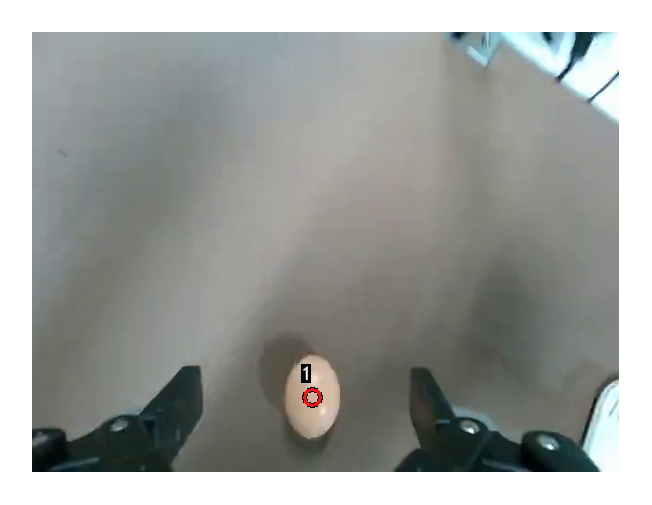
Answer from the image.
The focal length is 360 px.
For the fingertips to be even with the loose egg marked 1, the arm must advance 0.086 m.
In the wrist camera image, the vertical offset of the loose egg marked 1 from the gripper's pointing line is 0.059 m down.
